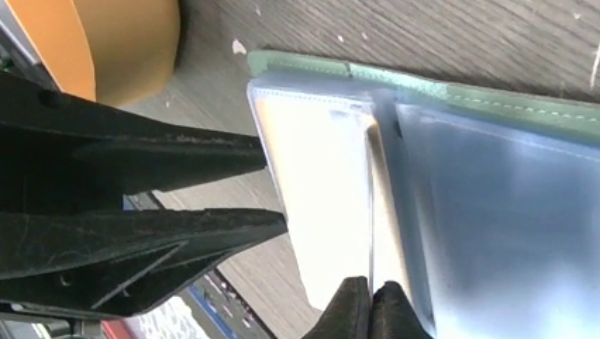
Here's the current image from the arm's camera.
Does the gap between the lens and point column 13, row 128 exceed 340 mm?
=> No
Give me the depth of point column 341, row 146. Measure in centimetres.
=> 18.3 cm
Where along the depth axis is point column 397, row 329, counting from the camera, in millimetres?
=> 103 mm
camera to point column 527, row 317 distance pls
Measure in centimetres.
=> 15.8 cm
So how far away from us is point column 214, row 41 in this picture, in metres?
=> 0.256 m
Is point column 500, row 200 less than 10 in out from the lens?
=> Yes
